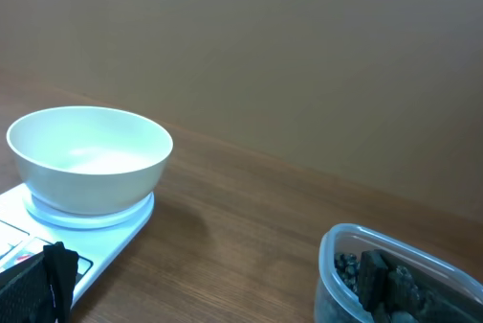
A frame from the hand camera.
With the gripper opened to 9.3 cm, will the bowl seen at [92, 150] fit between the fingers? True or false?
False.

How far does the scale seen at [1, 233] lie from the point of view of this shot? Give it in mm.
Approx. 294 mm.

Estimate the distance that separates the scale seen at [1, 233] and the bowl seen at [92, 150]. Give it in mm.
Approx. 142 mm.

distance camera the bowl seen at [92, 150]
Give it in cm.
Approx. 40.3 cm.

